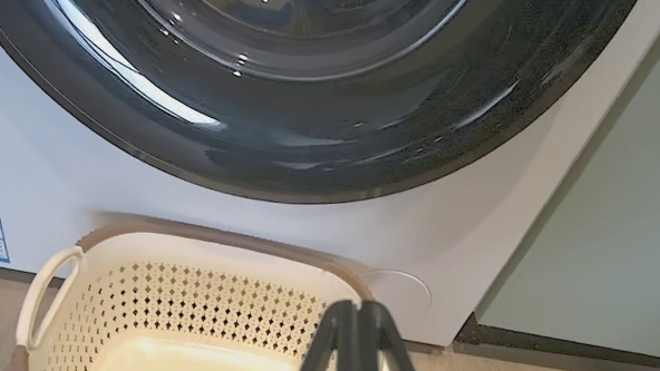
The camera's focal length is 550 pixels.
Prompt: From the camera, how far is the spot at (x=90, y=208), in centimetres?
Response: 55.7 cm

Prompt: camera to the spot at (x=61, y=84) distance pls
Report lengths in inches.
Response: 17.3 in

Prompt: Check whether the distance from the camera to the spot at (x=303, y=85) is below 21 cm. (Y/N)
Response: N

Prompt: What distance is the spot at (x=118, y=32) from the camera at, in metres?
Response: 0.434 m

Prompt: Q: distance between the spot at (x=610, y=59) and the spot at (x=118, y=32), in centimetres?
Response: 38.6 cm

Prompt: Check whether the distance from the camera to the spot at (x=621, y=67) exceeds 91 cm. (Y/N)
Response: N

